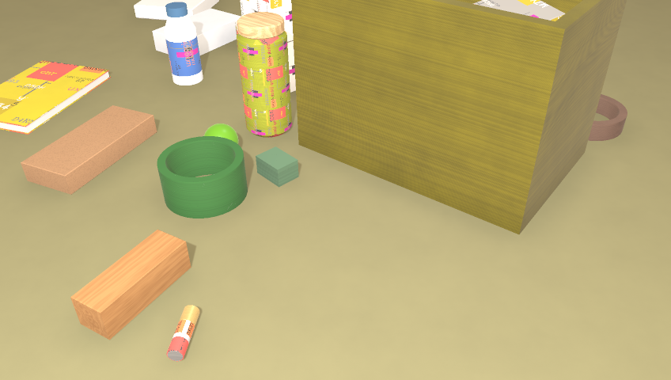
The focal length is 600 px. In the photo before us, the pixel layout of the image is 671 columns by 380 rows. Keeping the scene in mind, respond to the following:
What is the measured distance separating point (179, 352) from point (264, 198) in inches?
9.10

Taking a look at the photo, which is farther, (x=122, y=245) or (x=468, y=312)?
(x=122, y=245)

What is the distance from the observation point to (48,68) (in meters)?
0.938

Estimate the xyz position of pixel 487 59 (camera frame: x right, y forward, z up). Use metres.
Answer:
(0.140, 0.547, 0.119)

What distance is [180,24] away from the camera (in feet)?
2.832

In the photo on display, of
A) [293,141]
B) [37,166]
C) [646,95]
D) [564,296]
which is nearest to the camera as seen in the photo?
[564,296]

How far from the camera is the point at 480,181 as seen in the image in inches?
24.32

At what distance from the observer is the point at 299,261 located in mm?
589

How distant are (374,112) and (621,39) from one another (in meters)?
0.622

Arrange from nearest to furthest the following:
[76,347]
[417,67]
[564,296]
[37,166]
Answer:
[76,347] < [564,296] < [417,67] < [37,166]

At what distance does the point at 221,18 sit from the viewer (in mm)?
1049

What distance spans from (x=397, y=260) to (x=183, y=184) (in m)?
0.235

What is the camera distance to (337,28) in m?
0.639

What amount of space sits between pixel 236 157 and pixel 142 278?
185 millimetres

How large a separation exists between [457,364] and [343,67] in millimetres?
340

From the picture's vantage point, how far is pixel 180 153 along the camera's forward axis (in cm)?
68.1

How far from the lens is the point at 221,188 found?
0.634 m

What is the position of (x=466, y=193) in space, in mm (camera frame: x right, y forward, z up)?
(140, 637, -4)

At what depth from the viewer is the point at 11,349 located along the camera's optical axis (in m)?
0.504

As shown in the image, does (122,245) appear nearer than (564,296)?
No

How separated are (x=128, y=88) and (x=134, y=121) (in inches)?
6.49

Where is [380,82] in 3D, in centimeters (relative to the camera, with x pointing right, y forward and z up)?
(4.9, 63.7, 11.4)
